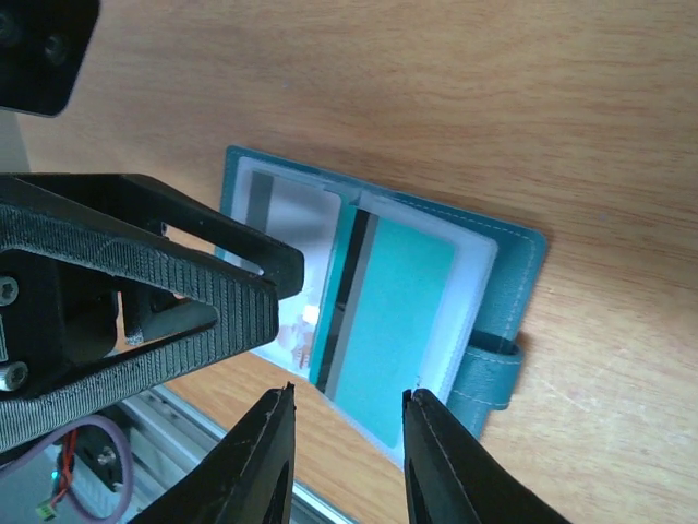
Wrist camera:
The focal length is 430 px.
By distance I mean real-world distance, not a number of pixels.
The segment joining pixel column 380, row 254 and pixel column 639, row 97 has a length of 9.6 cm.
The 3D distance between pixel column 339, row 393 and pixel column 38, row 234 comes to 13.0 cm.
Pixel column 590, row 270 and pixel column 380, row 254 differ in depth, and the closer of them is pixel column 590, row 270.
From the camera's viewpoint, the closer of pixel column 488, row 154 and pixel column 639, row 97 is pixel column 639, row 97.
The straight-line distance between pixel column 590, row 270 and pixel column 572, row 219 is 1.7 cm.
